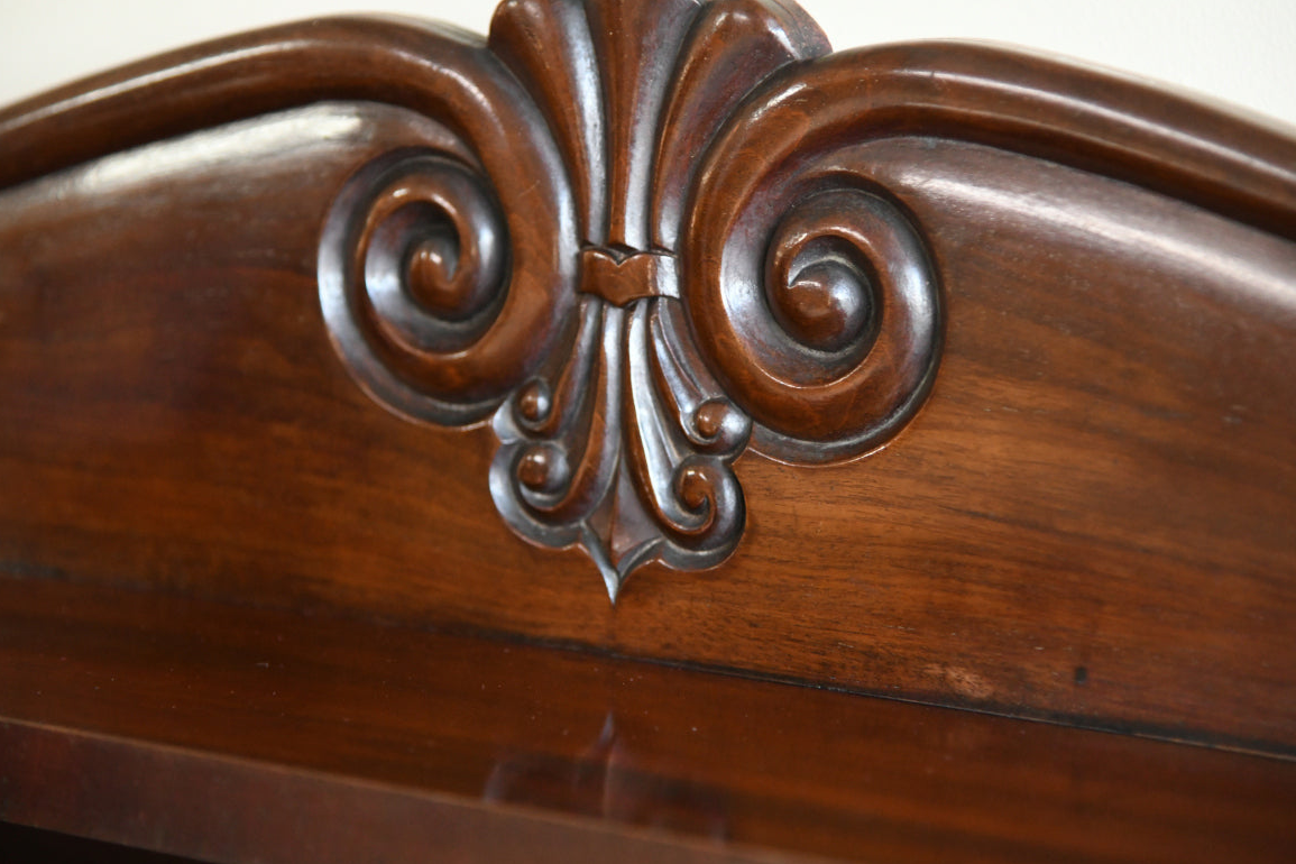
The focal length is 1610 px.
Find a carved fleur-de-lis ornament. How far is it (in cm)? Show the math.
Pixel: (632, 265)
Opposite edges: (397, 44), (847, 458)
Apparent size = √((847 - 397)² + (458 - 44)²) = 611 px
Real size ≈ 20.0 cm
Depth = focal length · real size / apparent size = 1610 · 20.0 / 611 = 52.7 cm
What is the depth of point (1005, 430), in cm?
48.5
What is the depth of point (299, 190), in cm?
57.6
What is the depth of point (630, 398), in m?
0.527
